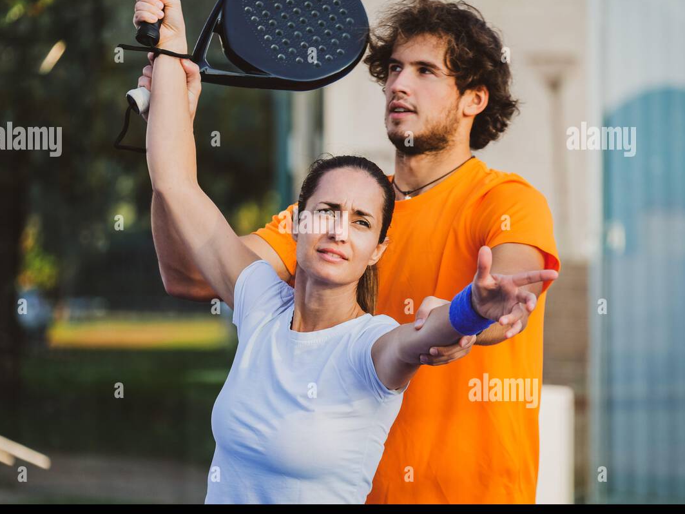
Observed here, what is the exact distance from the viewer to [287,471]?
4.34 feet

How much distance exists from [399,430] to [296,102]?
204 centimetres

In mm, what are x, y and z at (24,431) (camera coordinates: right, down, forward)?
(-1722, 942, 4691)

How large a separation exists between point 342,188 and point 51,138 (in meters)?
3.72

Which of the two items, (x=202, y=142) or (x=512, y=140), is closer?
(x=512, y=140)

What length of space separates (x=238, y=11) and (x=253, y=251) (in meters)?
0.41

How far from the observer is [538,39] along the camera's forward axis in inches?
132

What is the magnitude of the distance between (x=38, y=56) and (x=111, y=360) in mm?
3620

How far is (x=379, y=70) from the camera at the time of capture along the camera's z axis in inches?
59.8

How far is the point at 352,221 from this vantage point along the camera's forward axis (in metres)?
1.34

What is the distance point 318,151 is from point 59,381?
3.24 m

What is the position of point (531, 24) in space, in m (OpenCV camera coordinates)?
(0.72, -0.88, 3.34)

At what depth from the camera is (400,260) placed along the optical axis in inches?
57.4

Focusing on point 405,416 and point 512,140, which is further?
point 512,140

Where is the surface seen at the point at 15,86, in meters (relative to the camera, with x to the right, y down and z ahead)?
(-1.68, -0.88, 4.45)

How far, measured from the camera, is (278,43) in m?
1.46

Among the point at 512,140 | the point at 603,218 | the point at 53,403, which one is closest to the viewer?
the point at 512,140

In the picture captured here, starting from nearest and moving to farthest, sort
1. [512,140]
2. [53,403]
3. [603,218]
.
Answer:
1. [512,140]
2. [603,218]
3. [53,403]

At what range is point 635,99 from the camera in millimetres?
2940

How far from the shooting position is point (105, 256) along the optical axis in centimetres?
616

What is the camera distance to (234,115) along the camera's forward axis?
6.68 meters

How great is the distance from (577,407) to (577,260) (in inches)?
23.8
